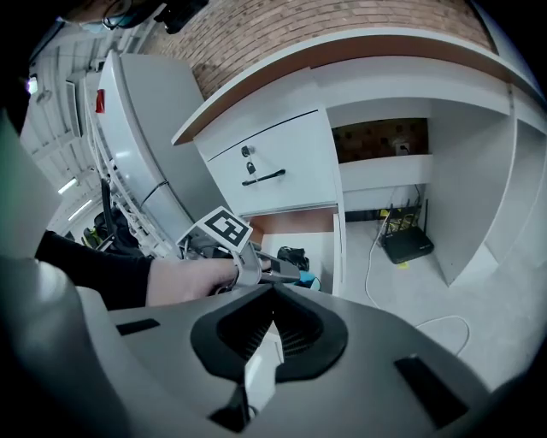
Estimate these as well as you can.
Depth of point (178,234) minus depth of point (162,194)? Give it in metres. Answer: It's 0.187 m deeper.
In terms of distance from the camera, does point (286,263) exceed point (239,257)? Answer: Yes
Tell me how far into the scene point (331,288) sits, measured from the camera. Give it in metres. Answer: The camera is 0.302 m from point (331,288).
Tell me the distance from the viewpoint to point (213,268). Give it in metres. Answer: Roughly 0.135 m.
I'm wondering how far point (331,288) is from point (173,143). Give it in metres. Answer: approx 0.542 m
